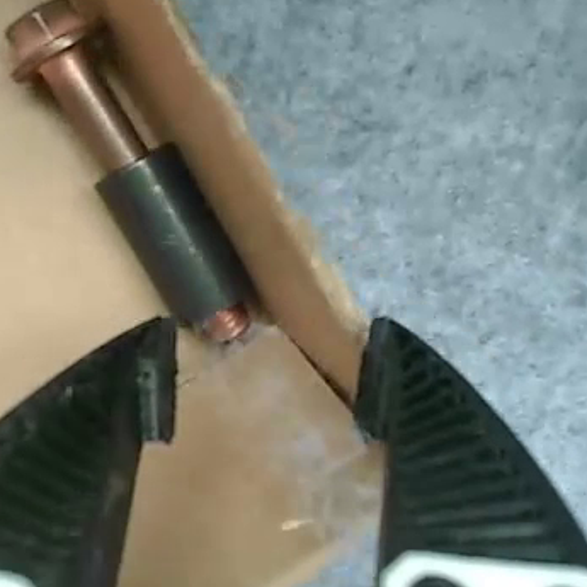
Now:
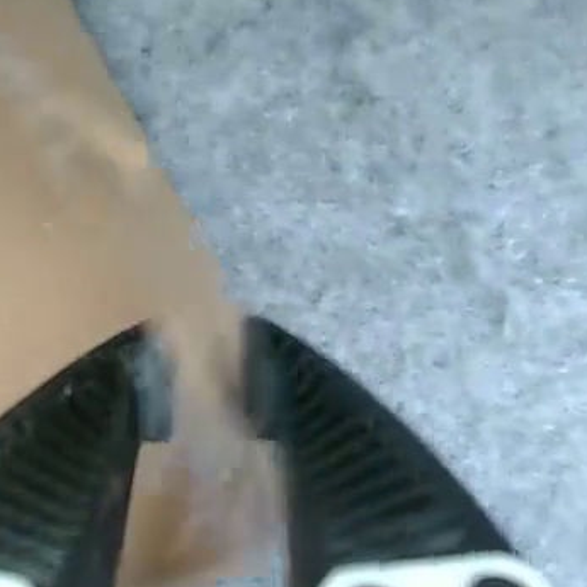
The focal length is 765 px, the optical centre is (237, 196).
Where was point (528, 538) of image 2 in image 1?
out of view
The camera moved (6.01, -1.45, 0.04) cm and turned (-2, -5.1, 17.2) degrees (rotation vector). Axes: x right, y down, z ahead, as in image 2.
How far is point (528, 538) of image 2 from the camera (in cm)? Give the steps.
Same point in image 1: out of view, so can't triangulate
Depth by eye ≈ 16.7 cm
